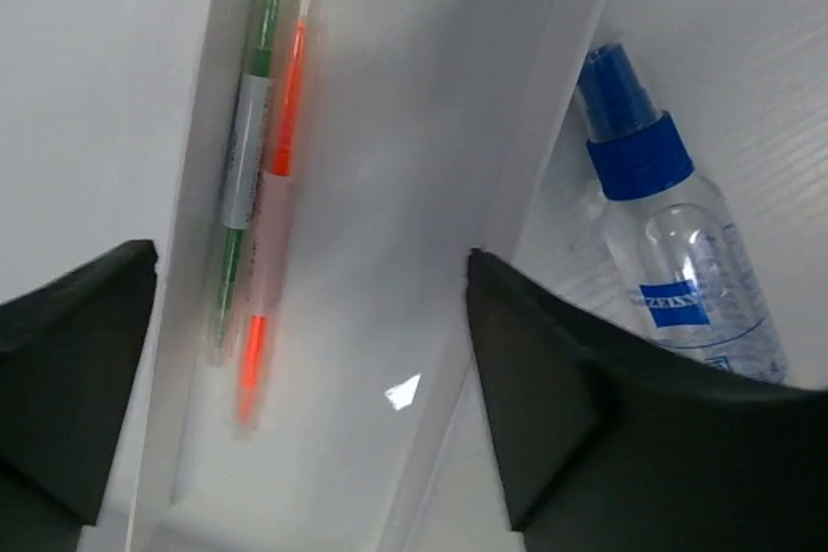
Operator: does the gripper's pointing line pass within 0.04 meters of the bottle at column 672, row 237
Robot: no
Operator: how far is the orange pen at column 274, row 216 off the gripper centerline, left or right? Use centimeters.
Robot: left by 1.3 centimeters
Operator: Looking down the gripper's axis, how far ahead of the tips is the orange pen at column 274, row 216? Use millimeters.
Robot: 39 millimeters
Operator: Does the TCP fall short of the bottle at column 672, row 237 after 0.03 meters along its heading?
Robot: no
